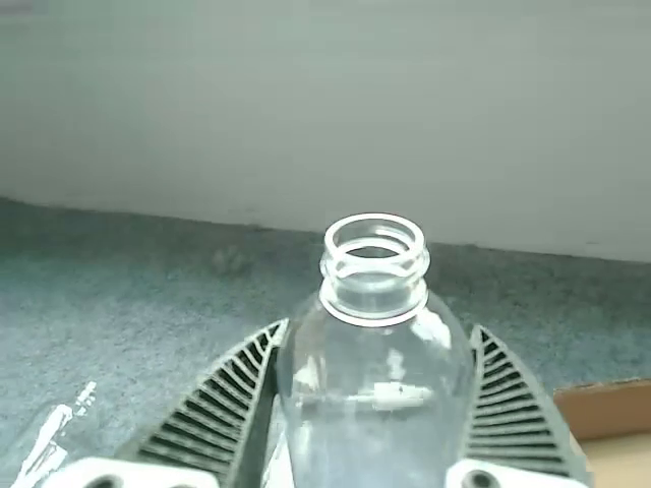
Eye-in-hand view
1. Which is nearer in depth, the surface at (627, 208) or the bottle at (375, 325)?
bottle at (375, 325)
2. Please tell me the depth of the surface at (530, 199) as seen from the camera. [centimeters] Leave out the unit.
43.4
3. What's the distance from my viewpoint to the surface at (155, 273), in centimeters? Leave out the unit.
46.5
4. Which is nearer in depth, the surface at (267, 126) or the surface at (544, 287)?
surface at (544, 287)
